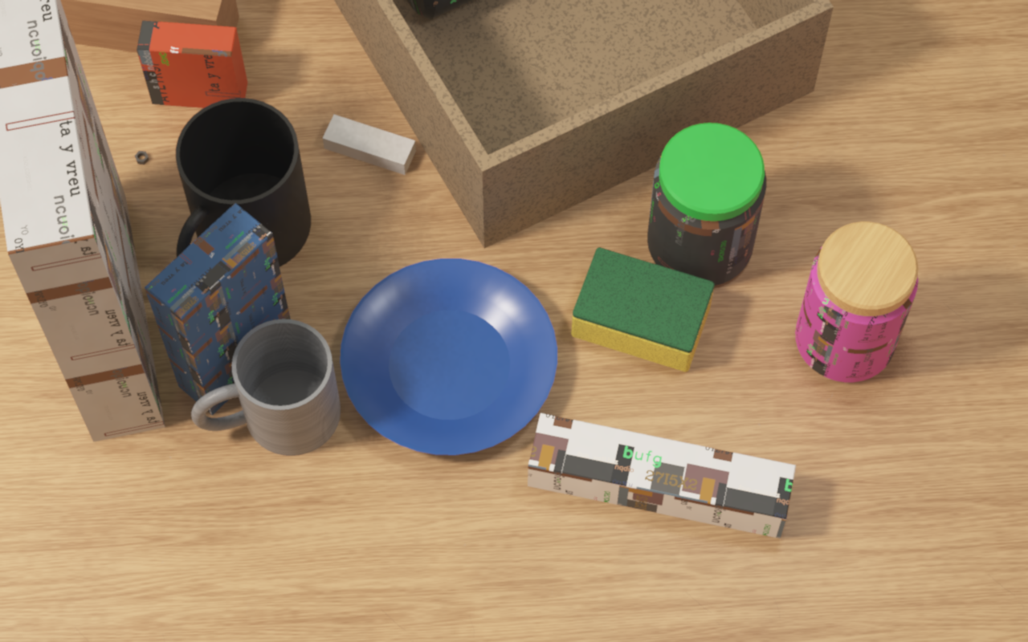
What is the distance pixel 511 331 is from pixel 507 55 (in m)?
0.250

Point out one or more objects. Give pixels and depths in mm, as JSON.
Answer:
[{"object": "box", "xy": [71, 224], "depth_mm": 1341}, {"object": "mug", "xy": [242, 168], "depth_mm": 1690}]

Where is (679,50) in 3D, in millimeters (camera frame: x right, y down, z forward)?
(134, -220, 1749)

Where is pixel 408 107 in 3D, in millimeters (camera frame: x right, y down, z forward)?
(-83, -168, 1696)

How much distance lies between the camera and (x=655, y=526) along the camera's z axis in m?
1.573

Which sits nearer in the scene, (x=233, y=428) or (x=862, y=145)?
(x=233, y=428)

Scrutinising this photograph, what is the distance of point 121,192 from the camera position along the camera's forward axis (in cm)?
165.7

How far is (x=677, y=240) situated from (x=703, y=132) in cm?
8.3

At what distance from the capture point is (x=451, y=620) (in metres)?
1.542

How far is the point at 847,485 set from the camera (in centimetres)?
158.7

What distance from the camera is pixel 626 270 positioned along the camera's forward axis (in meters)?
1.619

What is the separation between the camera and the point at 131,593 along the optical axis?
5.090 feet

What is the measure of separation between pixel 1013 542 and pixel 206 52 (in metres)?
0.707

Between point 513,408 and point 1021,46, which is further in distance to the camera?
point 1021,46

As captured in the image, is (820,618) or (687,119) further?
(687,119)

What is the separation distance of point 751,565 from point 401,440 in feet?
0.885

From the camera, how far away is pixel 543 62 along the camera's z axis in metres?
1.744

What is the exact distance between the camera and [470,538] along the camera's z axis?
1569mm
